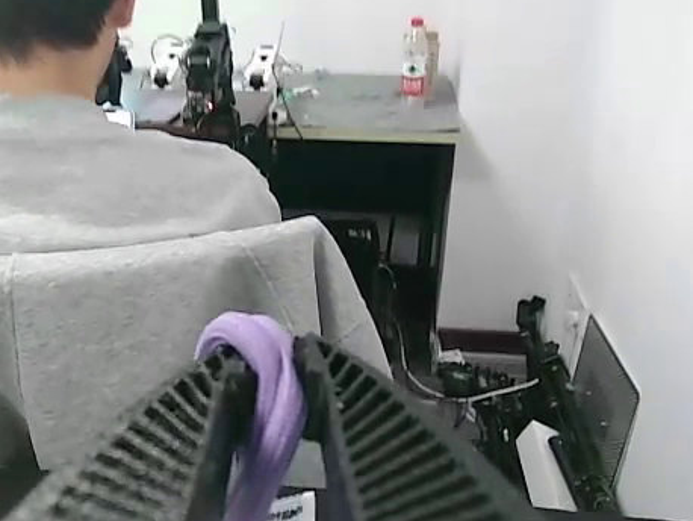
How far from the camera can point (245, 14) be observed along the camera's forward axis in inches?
81.76

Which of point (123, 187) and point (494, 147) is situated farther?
point (494, 147)

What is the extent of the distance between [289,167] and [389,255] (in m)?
0.437

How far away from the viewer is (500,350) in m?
2.245

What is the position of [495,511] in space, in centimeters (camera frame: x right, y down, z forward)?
(1.9, 3.2, 9.0)

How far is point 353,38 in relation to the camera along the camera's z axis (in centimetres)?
210.1

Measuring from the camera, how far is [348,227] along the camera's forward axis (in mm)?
2100

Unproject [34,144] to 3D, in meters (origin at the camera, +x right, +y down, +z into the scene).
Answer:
(-0.283, -0.105, 0.604)

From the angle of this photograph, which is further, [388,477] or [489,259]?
[489,259]

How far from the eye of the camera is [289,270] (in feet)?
2.053

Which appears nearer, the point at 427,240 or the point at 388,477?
the point at 388,477

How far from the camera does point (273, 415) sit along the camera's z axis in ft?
0.418

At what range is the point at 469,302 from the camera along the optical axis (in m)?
2.245

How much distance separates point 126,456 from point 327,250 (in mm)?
556

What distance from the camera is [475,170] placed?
79.95 inches

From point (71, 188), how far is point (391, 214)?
156.6cm

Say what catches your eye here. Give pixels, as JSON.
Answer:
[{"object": "strap", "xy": [259, 423]}]

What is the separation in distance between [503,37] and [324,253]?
1426 millimetres
